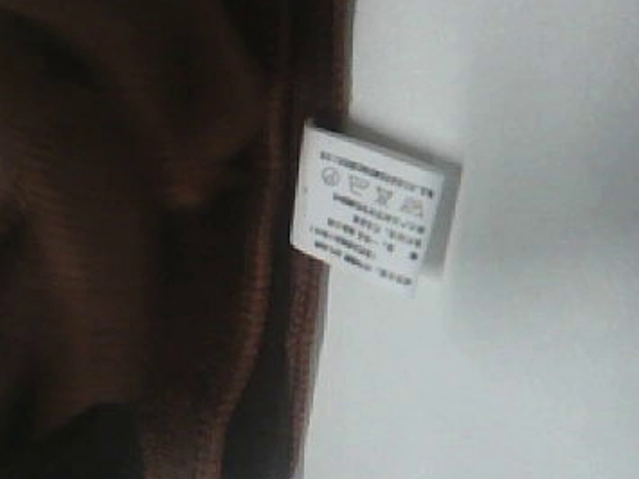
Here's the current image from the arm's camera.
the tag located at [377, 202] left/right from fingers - 1.2cm to the left
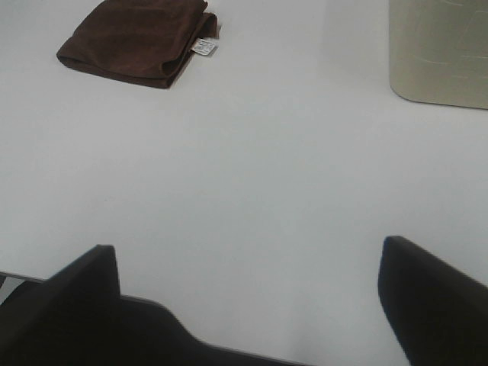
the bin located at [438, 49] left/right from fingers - 18.3cm to the right
